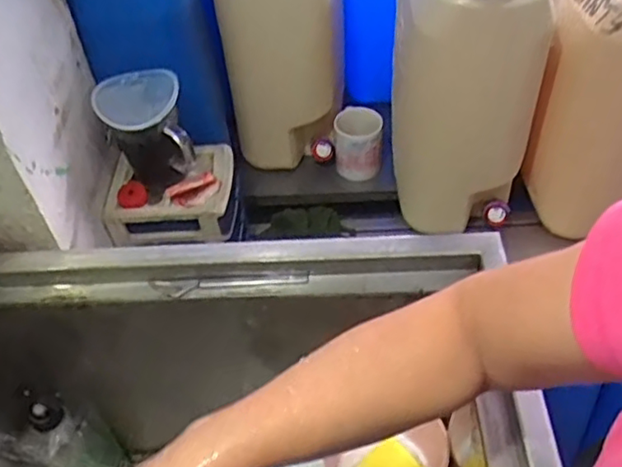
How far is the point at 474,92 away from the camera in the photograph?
101.3 cm

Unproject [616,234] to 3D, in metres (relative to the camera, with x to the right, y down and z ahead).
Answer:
(0.150, 0.001, 0.304)

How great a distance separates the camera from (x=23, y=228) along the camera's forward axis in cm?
69.8

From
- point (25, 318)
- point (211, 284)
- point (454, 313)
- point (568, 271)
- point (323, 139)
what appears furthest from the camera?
point (323, 139)

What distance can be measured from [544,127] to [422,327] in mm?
599

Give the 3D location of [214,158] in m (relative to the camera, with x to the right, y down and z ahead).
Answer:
(-0.140, -0.109, 0.921)

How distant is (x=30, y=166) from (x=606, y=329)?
576 millimetres

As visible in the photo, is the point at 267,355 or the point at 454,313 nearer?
the point at 454,313

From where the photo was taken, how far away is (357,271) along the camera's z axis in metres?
0.664

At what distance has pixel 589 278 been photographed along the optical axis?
1.029ft

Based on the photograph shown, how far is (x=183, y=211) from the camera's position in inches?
33.97

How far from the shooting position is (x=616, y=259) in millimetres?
297

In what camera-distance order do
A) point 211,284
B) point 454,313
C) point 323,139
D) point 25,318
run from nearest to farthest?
point 454,313 < point 211,284 < point 25,318 < point 323,139

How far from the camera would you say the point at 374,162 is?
1093 mm

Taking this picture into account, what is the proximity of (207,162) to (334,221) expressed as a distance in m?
0.240

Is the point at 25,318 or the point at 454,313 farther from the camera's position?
the point at 25,318

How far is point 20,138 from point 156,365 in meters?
0.478

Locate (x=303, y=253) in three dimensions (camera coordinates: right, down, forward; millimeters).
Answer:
(-8, 21, 662)

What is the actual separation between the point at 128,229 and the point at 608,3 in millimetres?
682

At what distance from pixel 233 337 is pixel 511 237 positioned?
19.73 inches

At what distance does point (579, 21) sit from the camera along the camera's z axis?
30.96 inches

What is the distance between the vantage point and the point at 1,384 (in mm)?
738

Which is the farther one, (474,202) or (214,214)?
(474,202)
